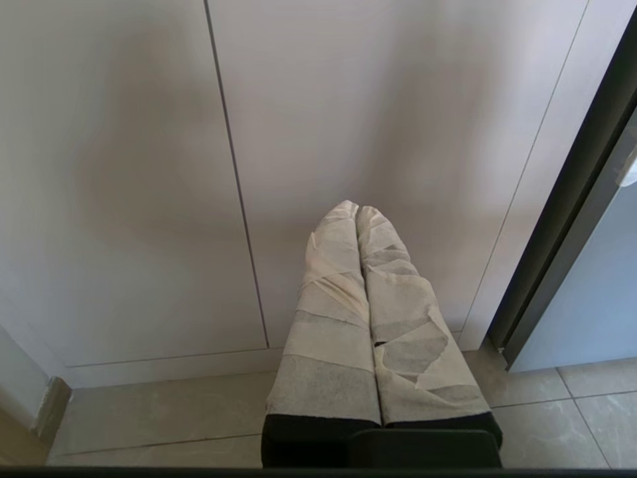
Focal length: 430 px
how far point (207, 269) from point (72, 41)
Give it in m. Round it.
Roughly 0.42m.
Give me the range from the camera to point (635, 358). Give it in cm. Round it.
Roughly 109cm.
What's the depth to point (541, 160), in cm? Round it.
Roughly 71cm.
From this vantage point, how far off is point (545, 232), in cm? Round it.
Roughly 84cm.
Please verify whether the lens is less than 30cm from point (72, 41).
Nope.
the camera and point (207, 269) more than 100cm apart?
Nope.
